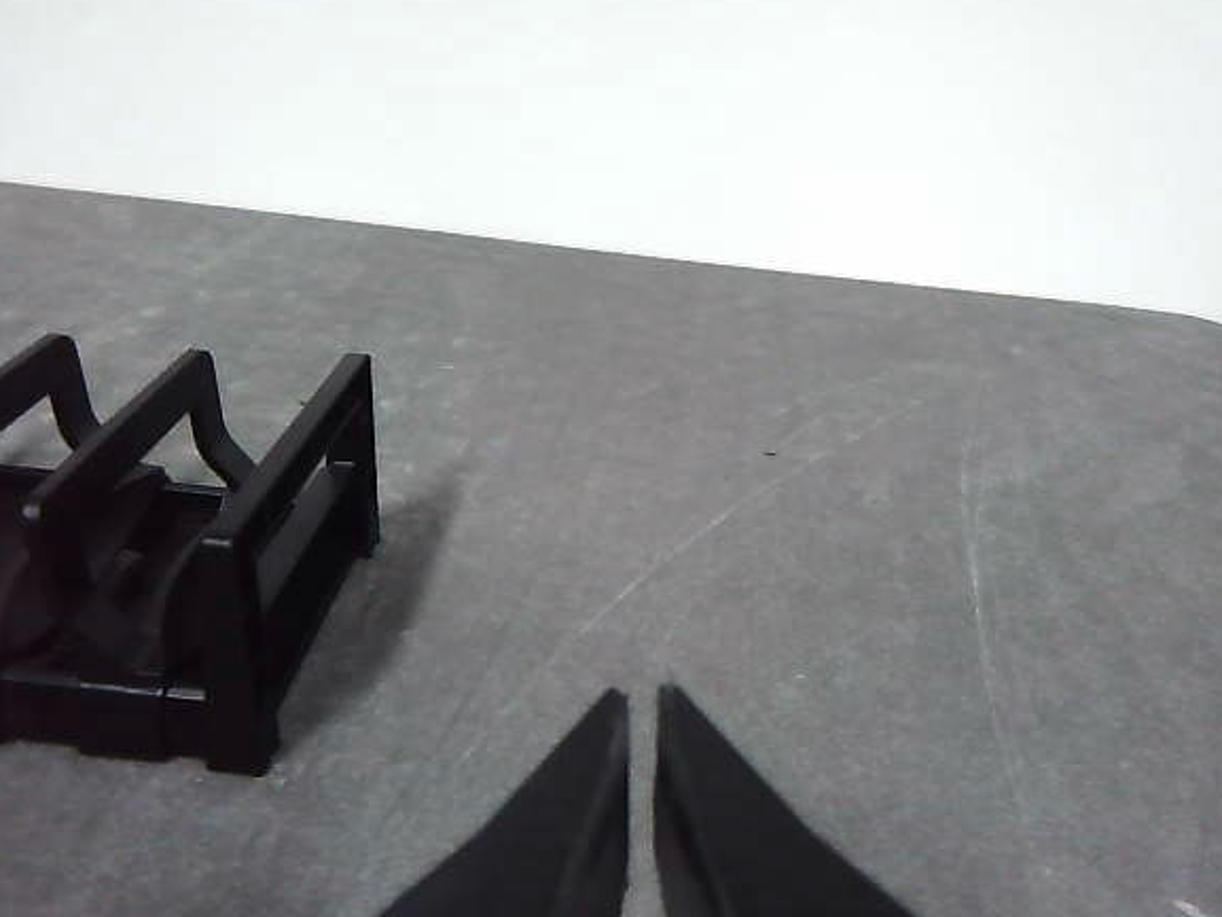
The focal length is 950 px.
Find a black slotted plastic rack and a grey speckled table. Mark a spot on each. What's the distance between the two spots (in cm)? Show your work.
Black slotted plastic rack: at (149, 560), depth ≈ 32.8 cm
Grey speckled table: at (833, 534), depth ≈ 40.7 cm
Offset in the image plane ≈ 25.0 cm
Depth offset = 40.7 - 32.8 = 7.9 cm
Distance = √(offset in the image plane² + depth offset²) = √(25.0² + 7.9²) = 26.2 cm
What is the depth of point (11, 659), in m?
0.263
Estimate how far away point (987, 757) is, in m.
0.305
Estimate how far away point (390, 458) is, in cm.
42.2
